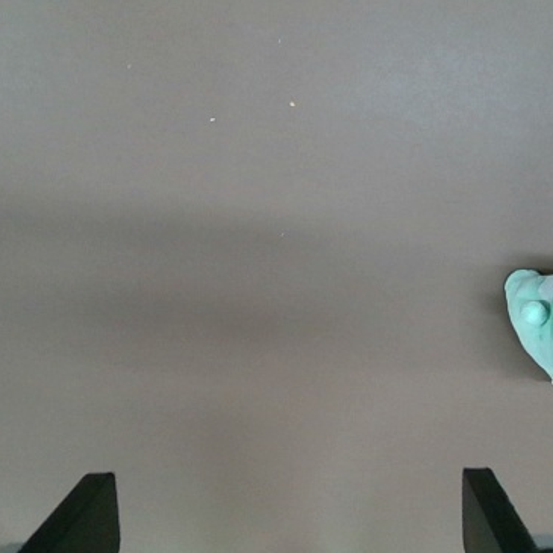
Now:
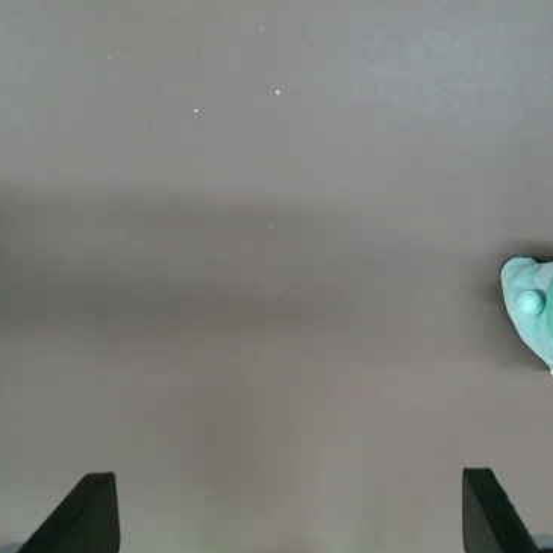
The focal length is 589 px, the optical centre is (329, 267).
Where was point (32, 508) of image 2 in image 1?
[35, 509]
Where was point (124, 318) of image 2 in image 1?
[134, 322]
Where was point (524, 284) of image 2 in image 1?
[529, 295]
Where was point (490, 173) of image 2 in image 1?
[496, 187]
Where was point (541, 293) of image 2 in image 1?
[545, 303]
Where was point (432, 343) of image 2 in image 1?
[436, 352]
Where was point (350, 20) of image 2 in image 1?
[364, 36]
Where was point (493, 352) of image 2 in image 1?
[495, 362]
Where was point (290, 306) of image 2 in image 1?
[298, 313]
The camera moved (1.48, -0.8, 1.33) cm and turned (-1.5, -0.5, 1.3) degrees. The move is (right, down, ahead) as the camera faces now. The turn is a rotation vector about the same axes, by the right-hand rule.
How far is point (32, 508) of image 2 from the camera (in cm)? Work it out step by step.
Same point in image 1: (35, 509)
Lens distortion: small
Corrected for the turn = (35, 509) rotated by (1.5, 0.5, -1.3) degrees = (50, 497)
Shift in x = 50 - 32 = 18 px
Pixels from centre = 50 - 329 = -279 px
Depth = (focal length * move right - pixels from centre * move ahead) / shift = (589 * 1.48 - (-279) * 1.33) / 18 = (871.72 - (-371.07)) / 18 = 1242.79 / 18 = 69.0 cm
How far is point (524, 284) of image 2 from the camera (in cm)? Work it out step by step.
Same point in image 1: (529, 295)
Lens distortion: small
Corrected for the turn = (529, 295) rotated by (1.5, 0.5, -1.3) degrees = (535, 275)
Shift in x = 535 - 524 = 11 px
Pixels from centre = 535 - 329 = 206 px
Depth = (focal length * move right - pixels from centre * move ahead) / shift = (589 * 1.48 - 206 * 1.33) / 11 = (871.72 - 273.98) / 11 = 597.74 / 11 = 54.3 cm
